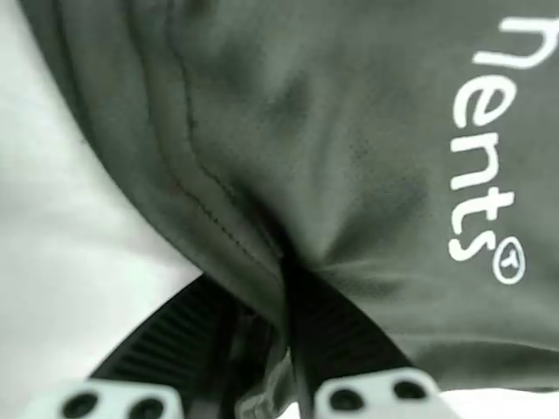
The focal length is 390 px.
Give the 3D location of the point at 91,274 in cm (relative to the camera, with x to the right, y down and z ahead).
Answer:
(-4.8, 1.7, 10.1)

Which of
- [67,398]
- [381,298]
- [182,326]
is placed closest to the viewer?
[67,398]

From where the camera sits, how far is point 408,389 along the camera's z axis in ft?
0.255

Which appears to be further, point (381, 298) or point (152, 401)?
point (381, 298)

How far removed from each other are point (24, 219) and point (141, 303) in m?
0.038

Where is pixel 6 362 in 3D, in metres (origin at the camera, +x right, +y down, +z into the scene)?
(-0.087, 0.049, 0.126)

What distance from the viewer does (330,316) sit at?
98mm

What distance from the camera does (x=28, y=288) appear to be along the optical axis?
0.100 meters

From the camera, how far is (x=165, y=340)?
9.0cm

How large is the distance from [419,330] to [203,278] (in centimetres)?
8.0

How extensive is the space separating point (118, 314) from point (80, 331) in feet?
0.045

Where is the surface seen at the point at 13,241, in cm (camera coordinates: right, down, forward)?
(-6.1, 0.7, 9.0)

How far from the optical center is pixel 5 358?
0.124m

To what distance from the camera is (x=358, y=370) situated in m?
0.082

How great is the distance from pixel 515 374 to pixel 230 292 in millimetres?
121

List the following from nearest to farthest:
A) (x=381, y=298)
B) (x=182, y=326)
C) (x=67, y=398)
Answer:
(x=67, y=398) → (x=182, y=326) → (x=381, y=298)

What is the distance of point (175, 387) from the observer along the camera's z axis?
0.079 meters

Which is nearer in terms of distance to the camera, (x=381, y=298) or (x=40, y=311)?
(x=40, y=311)

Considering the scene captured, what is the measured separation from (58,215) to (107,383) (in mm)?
39

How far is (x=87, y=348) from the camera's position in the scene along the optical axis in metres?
0.124

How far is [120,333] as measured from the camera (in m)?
0.120

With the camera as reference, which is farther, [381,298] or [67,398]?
[381,298]

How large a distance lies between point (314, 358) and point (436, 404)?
0.025 meters
